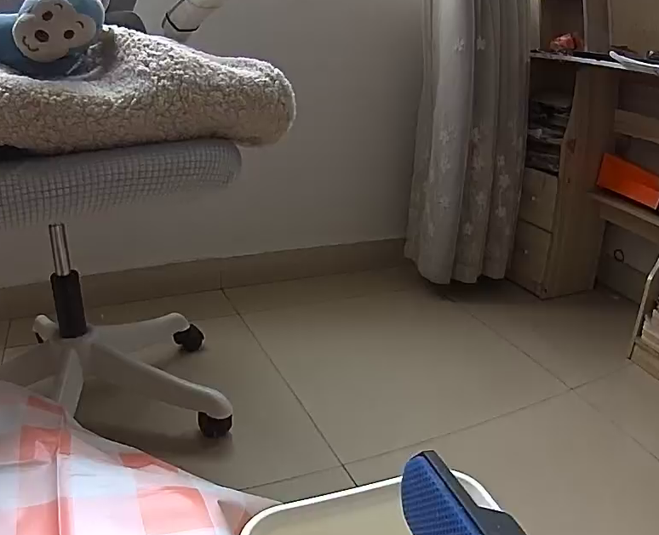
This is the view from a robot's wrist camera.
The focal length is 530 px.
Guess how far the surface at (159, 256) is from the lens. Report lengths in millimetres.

1372mm

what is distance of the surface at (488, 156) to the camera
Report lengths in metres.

1.362m

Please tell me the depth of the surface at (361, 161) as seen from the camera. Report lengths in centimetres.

154.9cm

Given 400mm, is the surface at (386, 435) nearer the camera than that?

no

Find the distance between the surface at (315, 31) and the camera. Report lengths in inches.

53.7in

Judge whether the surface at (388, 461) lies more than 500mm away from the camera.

yes

